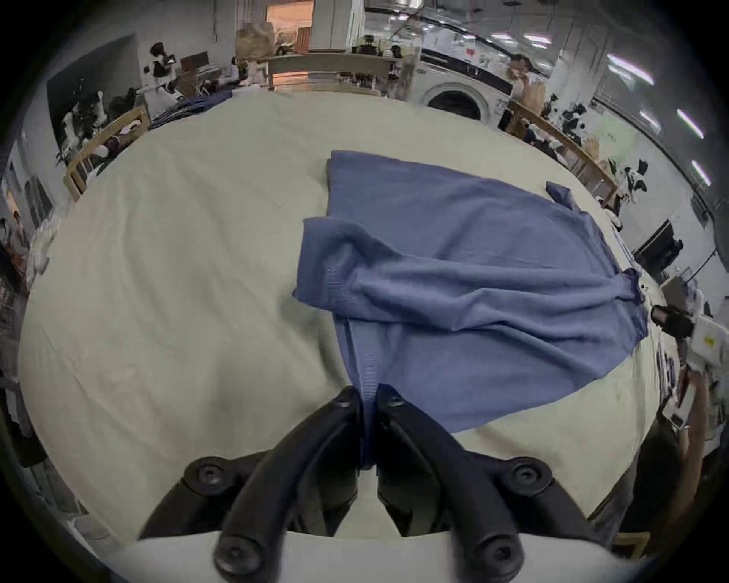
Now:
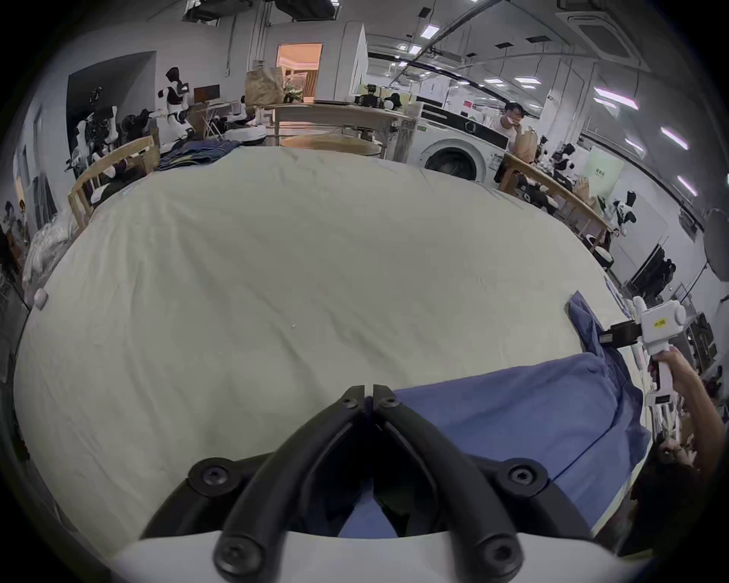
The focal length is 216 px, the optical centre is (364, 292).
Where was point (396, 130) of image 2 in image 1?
[396, 78]
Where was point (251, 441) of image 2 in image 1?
[227, 315]
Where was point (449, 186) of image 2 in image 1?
[449, 120]
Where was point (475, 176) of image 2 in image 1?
[479, 119]
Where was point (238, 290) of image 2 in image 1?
[231, 187]
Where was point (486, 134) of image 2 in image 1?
[490, 80]
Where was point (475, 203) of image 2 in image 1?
[477, 135]
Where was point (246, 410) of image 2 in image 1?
[226, 283]
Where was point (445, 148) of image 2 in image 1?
[447, 91]
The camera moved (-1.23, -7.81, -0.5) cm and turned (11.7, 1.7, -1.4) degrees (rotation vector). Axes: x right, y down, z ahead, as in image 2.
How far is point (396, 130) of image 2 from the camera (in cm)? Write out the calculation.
Same point in image 1: (396, 78)
Lens distortion: too large to triangulate
Depth ≈ 113.5 cm
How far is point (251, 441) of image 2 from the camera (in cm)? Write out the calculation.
Same point in image 1: (227, 315)
Lens distortion: too large to triangulate
Depth ≈ 12.9 cm
